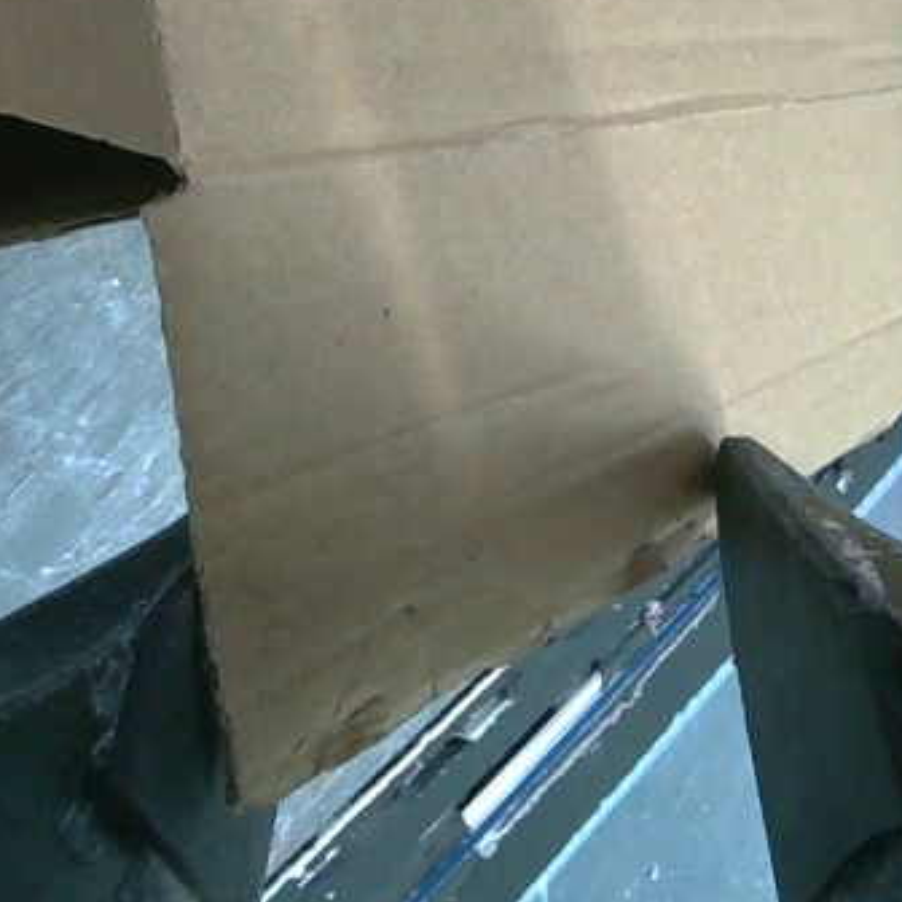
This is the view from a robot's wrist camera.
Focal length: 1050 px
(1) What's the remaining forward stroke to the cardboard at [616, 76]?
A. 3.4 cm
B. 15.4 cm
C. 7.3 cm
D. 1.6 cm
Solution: D
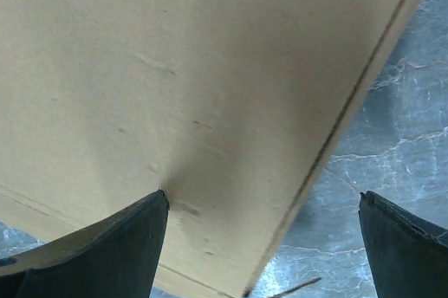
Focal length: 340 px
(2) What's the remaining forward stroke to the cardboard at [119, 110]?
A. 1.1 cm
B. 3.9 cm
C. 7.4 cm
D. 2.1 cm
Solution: D
